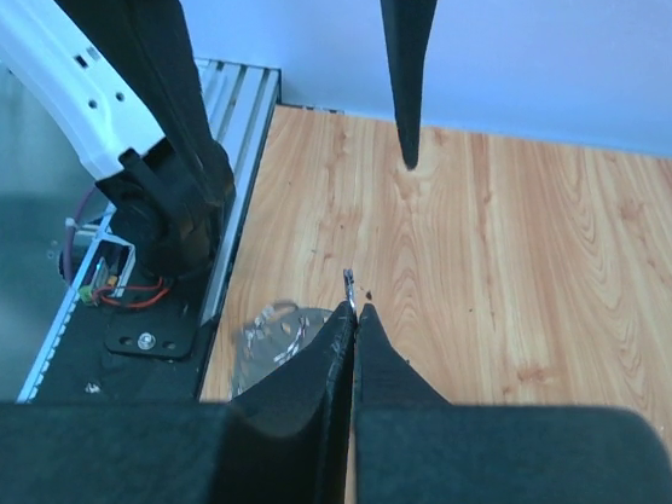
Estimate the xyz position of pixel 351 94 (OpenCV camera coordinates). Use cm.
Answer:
(2.2, -21.2, 70.0)

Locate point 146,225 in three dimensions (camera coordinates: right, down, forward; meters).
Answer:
(-0.139, -0.020, 0.395)

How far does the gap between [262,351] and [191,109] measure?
1.026 ft

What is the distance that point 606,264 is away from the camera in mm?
534

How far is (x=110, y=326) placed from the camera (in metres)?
0.451

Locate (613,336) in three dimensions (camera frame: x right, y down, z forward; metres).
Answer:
(0.269, 0.082, 0.483)

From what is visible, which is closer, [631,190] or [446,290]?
[446,290]

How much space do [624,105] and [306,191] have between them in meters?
0.443

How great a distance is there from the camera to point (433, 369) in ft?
1.487

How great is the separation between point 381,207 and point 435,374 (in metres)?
0.194

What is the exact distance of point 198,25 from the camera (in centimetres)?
64.8

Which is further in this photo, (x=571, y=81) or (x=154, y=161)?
(x=571, y=81)

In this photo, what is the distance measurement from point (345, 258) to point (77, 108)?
26.4cm

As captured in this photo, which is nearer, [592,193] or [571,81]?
[592,193]

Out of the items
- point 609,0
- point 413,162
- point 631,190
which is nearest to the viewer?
point 413,162

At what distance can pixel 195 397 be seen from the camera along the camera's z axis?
42.8 cm

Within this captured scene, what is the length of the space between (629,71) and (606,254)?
252 millimetres

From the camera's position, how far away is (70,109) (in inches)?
13.82

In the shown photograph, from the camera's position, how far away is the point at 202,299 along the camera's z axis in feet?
1.549

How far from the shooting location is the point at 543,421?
3.2 centimetres

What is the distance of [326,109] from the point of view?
2.369ft

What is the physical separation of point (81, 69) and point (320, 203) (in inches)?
10.51

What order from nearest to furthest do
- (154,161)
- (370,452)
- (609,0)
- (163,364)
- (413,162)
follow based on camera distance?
(370,452) → (413,162) → (154,161) → (163,364) → (609,0)
